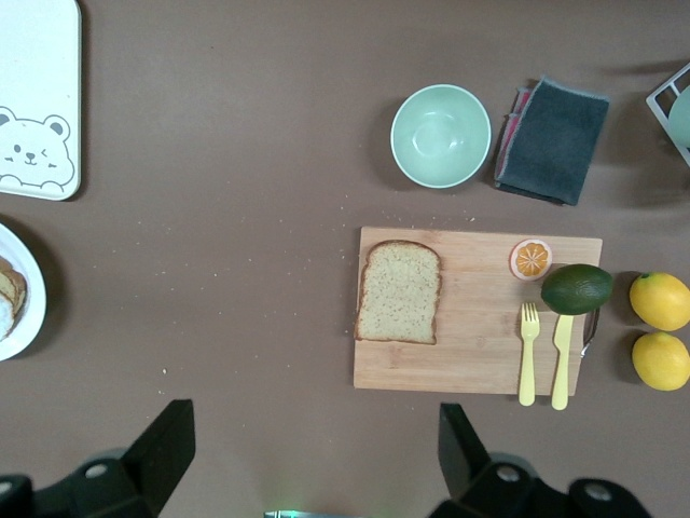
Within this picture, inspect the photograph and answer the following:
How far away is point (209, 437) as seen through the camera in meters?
0.648

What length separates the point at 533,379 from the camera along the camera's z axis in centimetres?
59.9

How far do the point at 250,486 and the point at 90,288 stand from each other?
39.4cm

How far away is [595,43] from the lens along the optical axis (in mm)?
520

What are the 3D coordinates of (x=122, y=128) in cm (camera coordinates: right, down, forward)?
(-29.9, -17.5, 55.0)

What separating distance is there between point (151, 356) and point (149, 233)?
186 mm

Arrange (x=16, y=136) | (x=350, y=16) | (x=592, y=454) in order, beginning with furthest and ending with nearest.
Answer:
(x=592, y=454), (x=16, y=136), (x=350, y=16)

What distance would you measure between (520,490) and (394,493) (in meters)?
0.652

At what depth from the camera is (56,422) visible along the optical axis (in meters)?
0.646

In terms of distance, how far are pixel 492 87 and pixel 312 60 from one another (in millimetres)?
233

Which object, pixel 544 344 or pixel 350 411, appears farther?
pixel 350 411

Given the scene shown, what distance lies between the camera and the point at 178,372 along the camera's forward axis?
62.5 cm

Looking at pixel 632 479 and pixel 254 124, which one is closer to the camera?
pixel 254 124

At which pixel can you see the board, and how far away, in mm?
(474, 335), 590 mm

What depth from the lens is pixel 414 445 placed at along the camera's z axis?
2.116 feet

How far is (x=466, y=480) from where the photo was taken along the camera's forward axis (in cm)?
11.4

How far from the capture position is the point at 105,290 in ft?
1.967

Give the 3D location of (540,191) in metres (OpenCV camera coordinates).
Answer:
(0.250, -0.090, 0.539)
